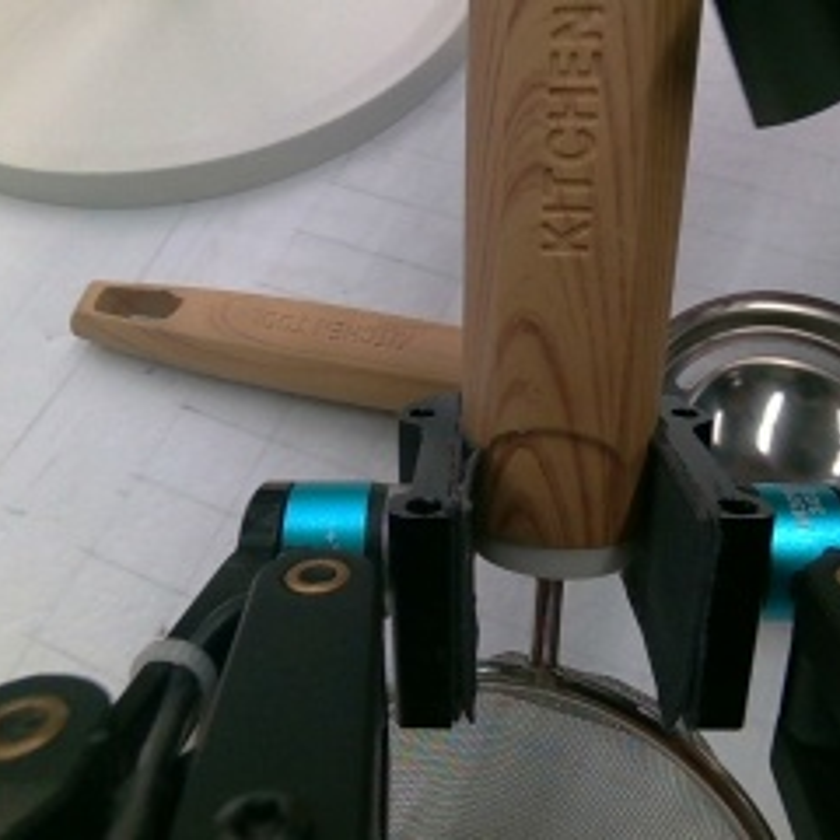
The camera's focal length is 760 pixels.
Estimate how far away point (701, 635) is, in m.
0.07
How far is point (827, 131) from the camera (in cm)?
22.0
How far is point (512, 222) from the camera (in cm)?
7.6
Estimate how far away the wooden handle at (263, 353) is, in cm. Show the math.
Physical size ≈ 2.1 cm
Opposite edges: (258, 387), (273, 297)
Size in pixels = √((273 - 258)² + (387 - 297)²) = 91 px
Depth = focal length × physical size / size in pixels = 760 × 2.1 / 91 = 17.5 cm
